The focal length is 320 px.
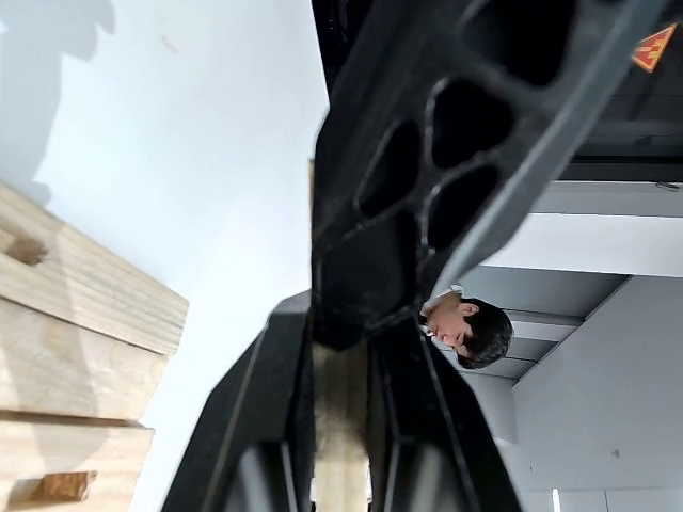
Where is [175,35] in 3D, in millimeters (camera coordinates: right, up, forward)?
(-105, 152, 205)

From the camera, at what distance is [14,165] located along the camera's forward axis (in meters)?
0.128

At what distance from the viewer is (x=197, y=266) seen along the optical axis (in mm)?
244

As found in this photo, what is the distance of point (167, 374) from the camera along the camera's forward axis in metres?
0.222

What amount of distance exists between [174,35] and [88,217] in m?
0.132

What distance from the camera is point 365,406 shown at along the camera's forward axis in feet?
0.264

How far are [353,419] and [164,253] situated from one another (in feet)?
0.601

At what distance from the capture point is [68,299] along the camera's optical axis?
13.2 centimetres

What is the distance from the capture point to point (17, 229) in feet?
0.380

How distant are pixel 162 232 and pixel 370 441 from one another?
19.1cm

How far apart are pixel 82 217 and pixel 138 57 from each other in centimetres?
9.7

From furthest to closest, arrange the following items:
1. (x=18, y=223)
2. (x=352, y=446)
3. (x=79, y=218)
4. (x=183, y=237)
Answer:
(x=183, y=237) → (x=79, y=218) → (x=18, y=223) → (x=352, y=446)

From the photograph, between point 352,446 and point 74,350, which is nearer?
point 352,446

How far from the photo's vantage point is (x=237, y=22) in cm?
27.0

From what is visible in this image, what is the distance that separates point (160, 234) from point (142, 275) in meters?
0.051

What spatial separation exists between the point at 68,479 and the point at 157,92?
206 mm

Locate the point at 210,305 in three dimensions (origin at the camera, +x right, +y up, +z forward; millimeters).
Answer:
(-106, -25, 264)

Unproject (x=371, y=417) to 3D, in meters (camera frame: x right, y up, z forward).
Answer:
(0.007, -0.032, 0.074)

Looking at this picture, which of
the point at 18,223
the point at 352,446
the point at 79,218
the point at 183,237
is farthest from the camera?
the point at 183,237

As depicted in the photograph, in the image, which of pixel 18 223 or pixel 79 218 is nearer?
pixel 18 223

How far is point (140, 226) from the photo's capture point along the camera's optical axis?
19.1cm

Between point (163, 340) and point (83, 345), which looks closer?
point (83, 345)

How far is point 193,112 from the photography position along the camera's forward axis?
0.227m
